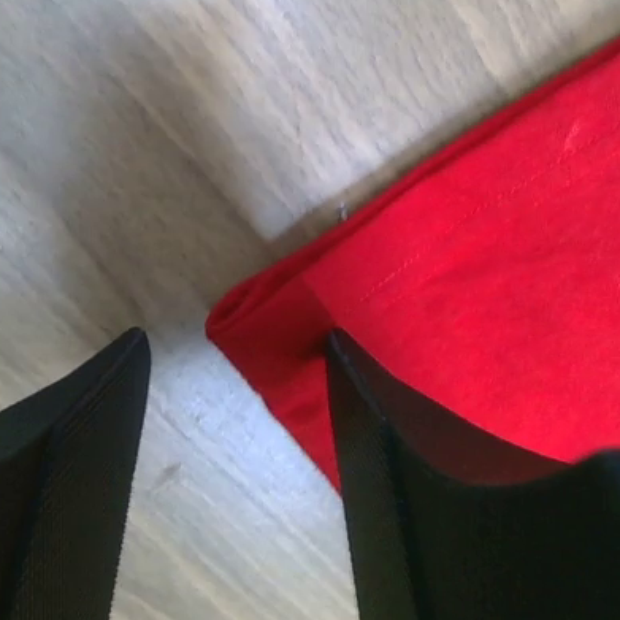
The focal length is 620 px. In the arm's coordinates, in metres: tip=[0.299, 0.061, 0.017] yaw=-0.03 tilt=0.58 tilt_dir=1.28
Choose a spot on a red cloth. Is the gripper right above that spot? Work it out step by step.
Red cloth: at (557, 278)
Where the gripper would land: (232, 343)
Offset right in the picture ≈ 0.085 m
Offset up in the picture ≈ 0.011 m
Picture right, in the arm's axes = (cos(yaw), sin(yaw)) = (cos(-0.03), sin(-0.03)) = (1.000, -0.030)
Picture up, in the arm's axes = (-sin(yaw), cos(yaw)) = (0.030, 1.000)
Move = offset right × picture right + offset up × picture up = 0.085 × (1.000, -0.030) + 0.011 × (0.030, 1.000) = (0.085, 0.008) m
New position = tip + move = (0.299, 0.061) + (0.085, 0.008) = (0.384, 0.069) m
Distance to move = √(0.085² + 0.008²) = 0.085 m
Lined up (within 0.02 m)? 0.085 ≥ 0.02, so no
